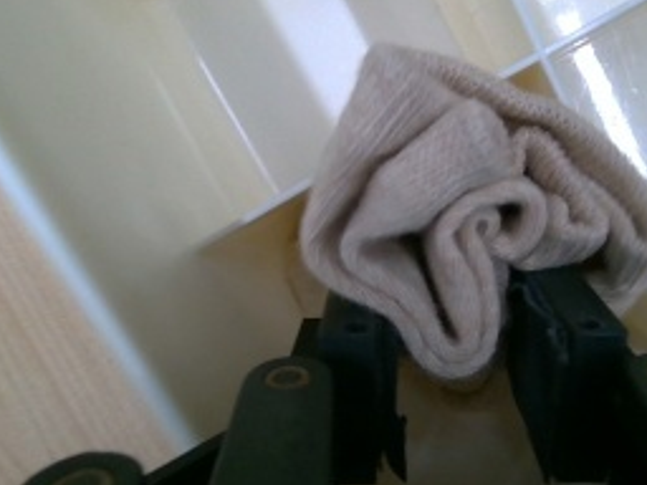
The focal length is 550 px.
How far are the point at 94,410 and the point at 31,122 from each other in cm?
10.8

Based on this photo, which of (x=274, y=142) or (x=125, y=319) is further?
(x=274, y=142)

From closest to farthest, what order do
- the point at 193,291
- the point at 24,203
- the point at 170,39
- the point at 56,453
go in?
the point at 24,203 → the point at 193,291 → the point at 170,39 → the point at 56,453

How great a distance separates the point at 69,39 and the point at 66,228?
0.040 metres

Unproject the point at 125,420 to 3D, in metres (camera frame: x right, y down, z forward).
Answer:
(-0.053, 0.048, 0.157)

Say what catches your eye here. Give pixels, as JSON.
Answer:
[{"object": "rolled beige knitted sock", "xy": [483, 228]}]

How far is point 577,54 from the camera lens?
0.416ft

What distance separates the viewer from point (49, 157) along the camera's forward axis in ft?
0.234

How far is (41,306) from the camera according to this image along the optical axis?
0.154 meters

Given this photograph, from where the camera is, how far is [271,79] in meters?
0.136

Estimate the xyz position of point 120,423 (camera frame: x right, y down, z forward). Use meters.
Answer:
(-0.054, 0.049, 0.157)

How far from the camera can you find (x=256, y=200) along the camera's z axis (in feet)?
0.458

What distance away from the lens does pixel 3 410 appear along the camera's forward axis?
160mm

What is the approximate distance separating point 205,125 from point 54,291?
0.205 ft

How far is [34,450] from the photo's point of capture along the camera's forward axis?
0.529 ft

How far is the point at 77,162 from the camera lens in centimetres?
7.6

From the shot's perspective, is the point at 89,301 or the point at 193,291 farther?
the point at 193,291

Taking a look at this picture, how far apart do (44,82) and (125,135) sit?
0.016m
